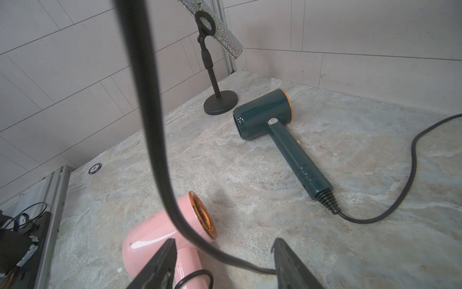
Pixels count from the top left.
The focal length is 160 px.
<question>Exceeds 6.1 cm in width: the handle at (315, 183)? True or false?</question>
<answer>false</answer>
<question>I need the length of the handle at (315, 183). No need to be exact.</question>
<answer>approximately 16 cm</answer>
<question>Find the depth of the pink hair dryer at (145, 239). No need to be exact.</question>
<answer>approximately 21 cm</answer>
